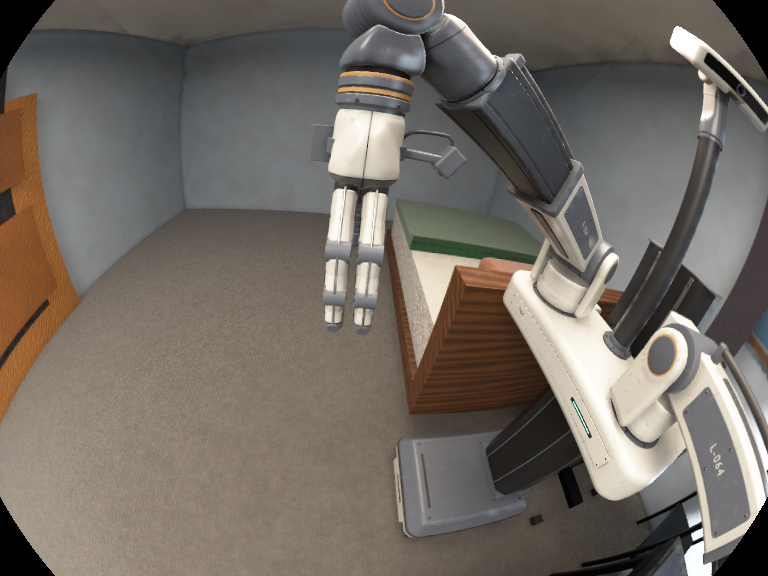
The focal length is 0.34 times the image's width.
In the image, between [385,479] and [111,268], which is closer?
[385,479]

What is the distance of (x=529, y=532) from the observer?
771mm

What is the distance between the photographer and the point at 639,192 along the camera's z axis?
1.219 metres

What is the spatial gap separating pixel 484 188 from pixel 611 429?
153.97 inches

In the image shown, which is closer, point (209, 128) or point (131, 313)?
point (131, 313)

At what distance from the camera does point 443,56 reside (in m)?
0.142

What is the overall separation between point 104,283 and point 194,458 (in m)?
2.307

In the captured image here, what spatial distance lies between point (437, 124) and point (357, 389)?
331.5cm

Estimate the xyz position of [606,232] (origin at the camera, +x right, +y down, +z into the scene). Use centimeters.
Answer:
(184.7, -46.1, 160.6)

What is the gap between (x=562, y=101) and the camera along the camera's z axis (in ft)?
6.219

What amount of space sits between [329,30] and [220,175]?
8.442 ft

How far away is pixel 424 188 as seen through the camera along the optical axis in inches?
140.16

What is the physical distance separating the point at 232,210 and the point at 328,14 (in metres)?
3.019

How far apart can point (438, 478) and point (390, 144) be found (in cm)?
112.5

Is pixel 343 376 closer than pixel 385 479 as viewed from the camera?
No

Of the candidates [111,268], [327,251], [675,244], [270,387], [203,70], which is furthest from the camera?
[203,70]

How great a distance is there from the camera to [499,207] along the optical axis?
134.97 inches

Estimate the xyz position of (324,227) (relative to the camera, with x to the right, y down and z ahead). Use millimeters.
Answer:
(-764, -777, 3266)

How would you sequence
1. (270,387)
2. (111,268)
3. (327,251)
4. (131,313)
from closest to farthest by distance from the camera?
(327,251) → (270,387) → (131,313) → (111,268)

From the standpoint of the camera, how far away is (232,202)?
11.269 feet

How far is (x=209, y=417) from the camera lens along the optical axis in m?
1.091

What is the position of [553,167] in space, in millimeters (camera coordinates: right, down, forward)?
(200, -142, 243)

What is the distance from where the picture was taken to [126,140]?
1.652 meters
